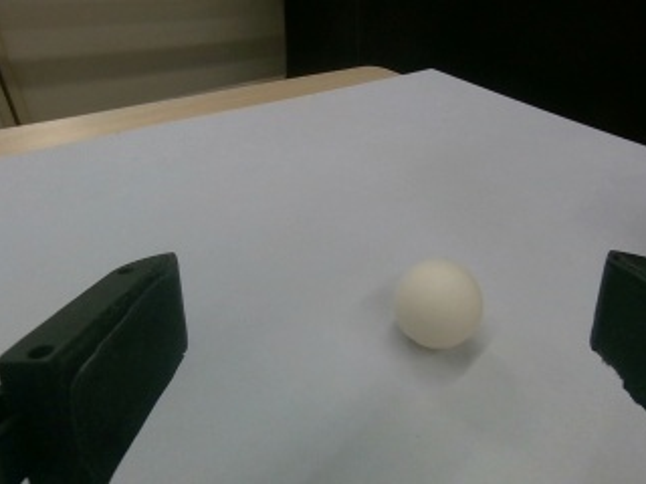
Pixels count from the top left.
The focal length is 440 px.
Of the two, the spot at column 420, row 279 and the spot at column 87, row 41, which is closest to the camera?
The spot at column 420, row 279.
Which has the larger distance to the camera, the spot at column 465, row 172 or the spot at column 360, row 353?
The spot at column 465, row 172.
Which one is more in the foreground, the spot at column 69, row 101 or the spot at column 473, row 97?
The spot at column 473, row 97.
